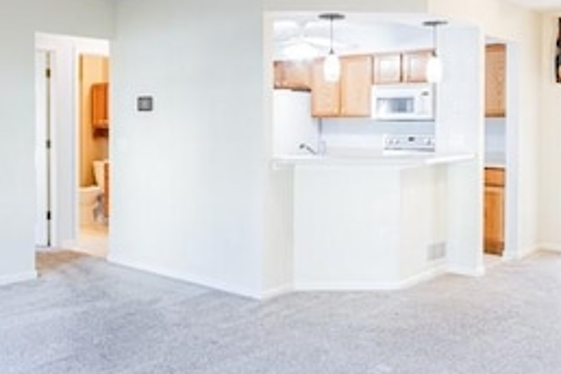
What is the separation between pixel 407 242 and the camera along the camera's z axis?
5512 millimetres

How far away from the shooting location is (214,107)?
17.0 ft

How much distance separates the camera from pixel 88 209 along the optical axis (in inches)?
343

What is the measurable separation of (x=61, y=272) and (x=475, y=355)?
348cm

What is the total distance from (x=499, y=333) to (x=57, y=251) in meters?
4.31

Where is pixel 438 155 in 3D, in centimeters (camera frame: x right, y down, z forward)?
(134, -29, 578)

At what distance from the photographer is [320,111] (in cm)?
839

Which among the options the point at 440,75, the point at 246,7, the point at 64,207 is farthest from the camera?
the point at 64,207

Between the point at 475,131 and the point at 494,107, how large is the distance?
1.07m

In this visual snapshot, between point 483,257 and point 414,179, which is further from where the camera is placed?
point 483,257

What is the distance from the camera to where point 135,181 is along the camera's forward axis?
19.1ft

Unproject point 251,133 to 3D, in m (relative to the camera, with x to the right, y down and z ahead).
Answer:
(-0.23, -0.42, 4.96)

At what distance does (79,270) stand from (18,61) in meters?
1.90

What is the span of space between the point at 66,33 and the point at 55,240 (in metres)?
2.37

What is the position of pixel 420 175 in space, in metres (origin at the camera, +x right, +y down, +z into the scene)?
(1.15, -0.12, 5.62)

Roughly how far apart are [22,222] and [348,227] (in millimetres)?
2702

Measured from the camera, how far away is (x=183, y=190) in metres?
5.47

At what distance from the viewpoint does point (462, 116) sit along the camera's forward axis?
6.02 m

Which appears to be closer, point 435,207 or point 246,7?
point 246,7

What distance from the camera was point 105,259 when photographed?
245 inches

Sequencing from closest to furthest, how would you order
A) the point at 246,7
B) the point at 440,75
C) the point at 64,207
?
1. the point at 246,7
2. the point at 440,75
3. the point at 64,207

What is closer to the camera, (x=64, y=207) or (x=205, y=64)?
(x=205, y=64)

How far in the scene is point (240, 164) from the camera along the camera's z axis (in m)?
5.05
